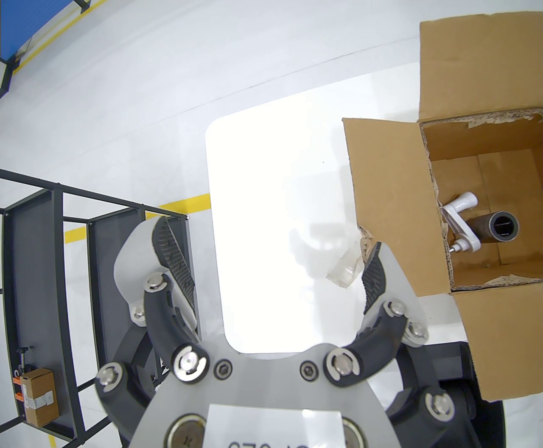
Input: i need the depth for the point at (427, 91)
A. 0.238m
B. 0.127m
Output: A. 0.238m
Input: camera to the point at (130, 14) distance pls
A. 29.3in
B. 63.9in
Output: B. 63.9in
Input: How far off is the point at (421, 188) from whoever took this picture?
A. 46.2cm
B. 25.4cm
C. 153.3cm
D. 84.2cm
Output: B. 25.4cm
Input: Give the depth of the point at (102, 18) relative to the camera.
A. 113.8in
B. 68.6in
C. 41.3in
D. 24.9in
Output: B. 68.6in
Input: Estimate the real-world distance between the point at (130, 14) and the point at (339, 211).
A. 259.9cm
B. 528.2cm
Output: A. 259.9cm
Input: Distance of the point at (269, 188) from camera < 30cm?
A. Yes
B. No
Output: B. No
